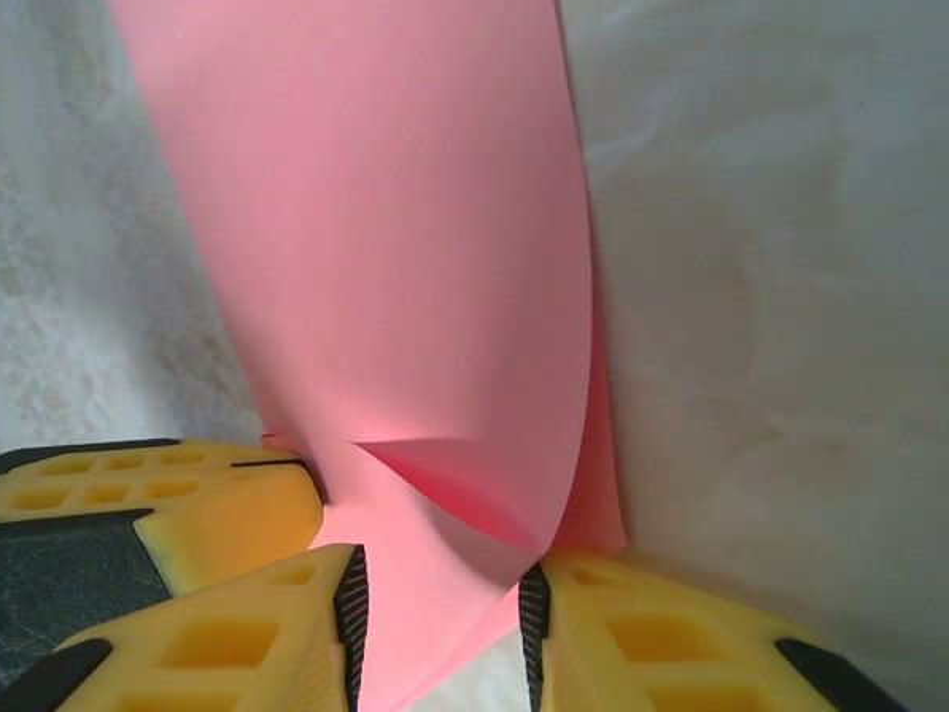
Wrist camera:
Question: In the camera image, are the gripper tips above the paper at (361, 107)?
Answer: No.

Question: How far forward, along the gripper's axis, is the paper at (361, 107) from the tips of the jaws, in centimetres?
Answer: Roughly 3.2 cm ahead of the tips.

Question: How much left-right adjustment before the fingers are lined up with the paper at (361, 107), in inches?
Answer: Should be 0.5 in to the left.

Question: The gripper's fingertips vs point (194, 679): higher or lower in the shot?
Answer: In the shot, the gripper's fingertips appear higher than point (194, 679).

